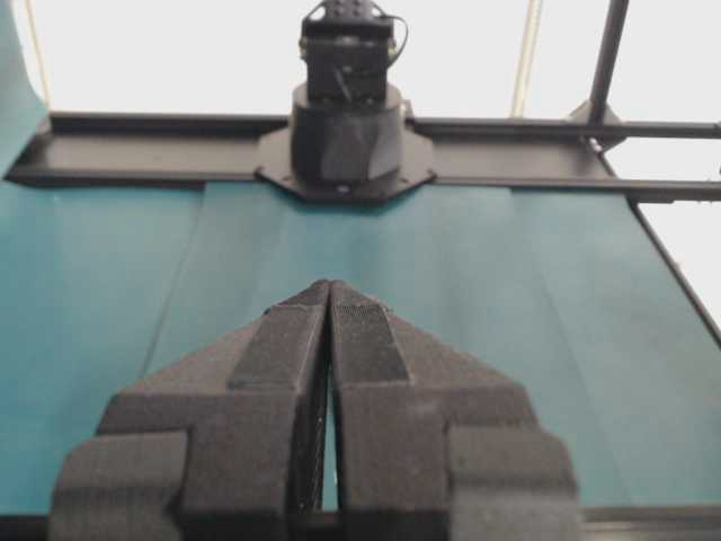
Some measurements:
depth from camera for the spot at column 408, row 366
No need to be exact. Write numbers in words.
Four inches
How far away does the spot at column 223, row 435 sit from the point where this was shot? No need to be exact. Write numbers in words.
Three inches
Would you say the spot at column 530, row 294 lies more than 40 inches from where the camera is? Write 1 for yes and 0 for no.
0
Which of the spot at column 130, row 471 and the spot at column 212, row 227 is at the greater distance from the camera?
The spot at column 212, row 227
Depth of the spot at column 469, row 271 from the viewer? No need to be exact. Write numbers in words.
Twenty-one inches
